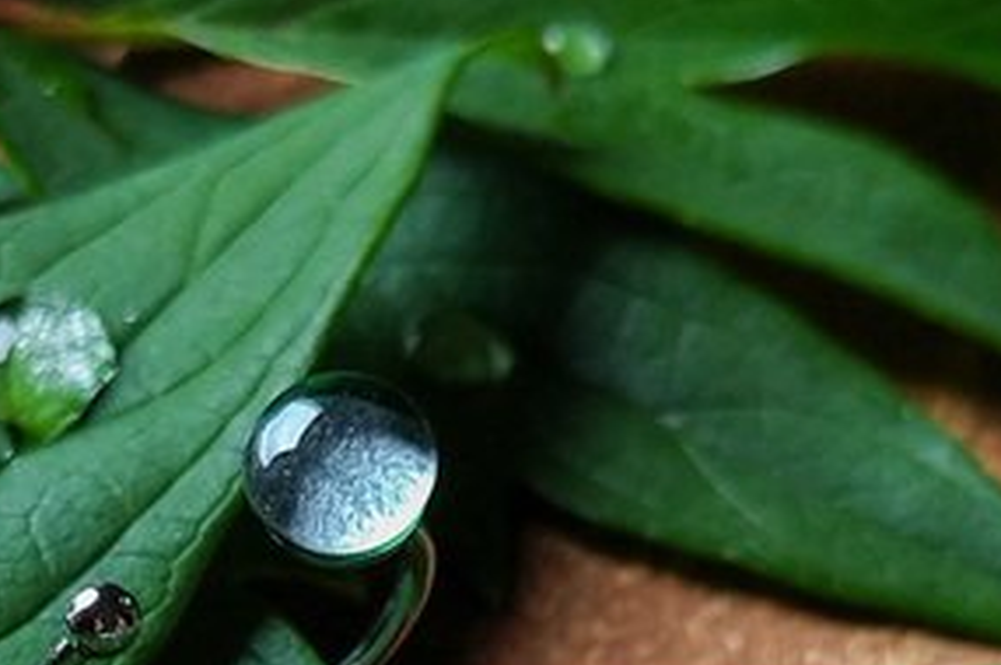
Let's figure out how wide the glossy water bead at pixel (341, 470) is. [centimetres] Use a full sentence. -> The span of the glossy water bead at pixel (341, 470) from edge to edge is 1.0 centimetres.
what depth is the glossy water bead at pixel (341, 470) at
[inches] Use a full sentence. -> In camera coordinates, the glossy water bead at pixel (341, 470) has a depth of 8.3 inches.
